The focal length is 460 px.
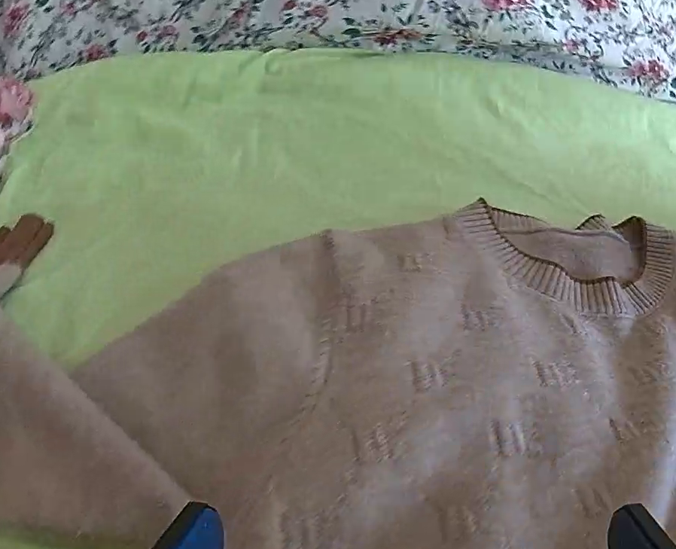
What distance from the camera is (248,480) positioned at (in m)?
0.17

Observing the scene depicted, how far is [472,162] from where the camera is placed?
378 millimetres

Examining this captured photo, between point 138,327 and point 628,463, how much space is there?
26.4 centimetres

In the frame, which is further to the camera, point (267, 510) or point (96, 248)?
point (96, 248)

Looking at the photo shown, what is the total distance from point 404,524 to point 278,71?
40.4cm

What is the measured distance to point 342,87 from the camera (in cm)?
41.6

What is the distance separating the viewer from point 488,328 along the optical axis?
0.774 ft

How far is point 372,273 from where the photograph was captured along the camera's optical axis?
0.26 metres

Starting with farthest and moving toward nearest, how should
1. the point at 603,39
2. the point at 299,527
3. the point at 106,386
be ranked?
1. the point at 603,39
2. the point at 106,386
3. the point at 299,527

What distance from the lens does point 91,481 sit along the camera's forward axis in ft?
0.54

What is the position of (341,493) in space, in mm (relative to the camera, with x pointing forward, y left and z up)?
(165, 0, -83)

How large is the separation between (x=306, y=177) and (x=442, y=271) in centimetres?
15.5

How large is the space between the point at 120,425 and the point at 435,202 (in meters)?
0.26

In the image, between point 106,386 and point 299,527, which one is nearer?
point 299,527

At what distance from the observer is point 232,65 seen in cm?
41.8

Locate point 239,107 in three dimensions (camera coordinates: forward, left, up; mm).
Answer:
(415, 95, 159)

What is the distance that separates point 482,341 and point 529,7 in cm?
34.4

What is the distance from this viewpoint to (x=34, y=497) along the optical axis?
0.16 meters

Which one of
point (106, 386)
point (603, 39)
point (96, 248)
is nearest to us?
point (106, 386)

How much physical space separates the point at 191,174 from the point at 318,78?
0.490ft

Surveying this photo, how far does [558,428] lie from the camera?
0.19 metres

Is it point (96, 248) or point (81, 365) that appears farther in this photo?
point (96, 248)

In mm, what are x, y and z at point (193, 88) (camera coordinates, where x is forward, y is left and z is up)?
(411, 142, 183)
